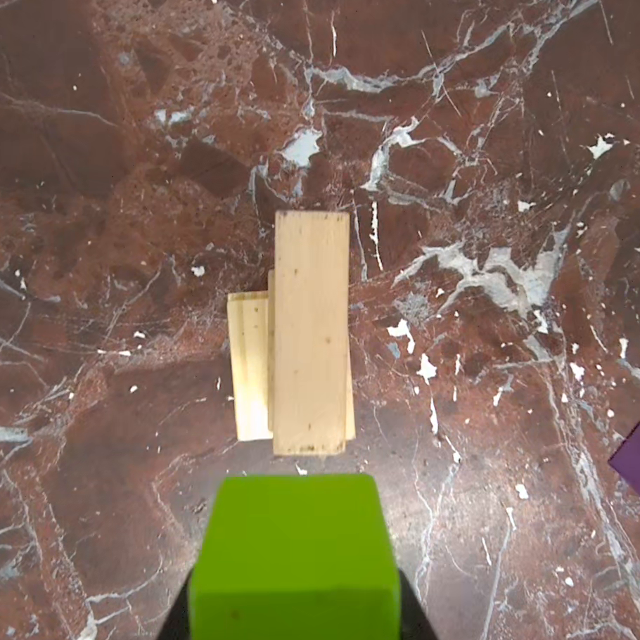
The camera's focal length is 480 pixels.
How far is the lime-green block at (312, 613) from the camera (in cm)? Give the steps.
True size ≈ 3.0 cm
Edges: (189, 613), (399, 613)
Apparent size = 399 − 189 = 210 px
Distance from the camera = focal length × true size ÷ apparent size = 480 × 3.0 ÷ 210 = 6.9 cm
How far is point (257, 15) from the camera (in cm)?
23.6
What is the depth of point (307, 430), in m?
0.159
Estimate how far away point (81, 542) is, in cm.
24.3
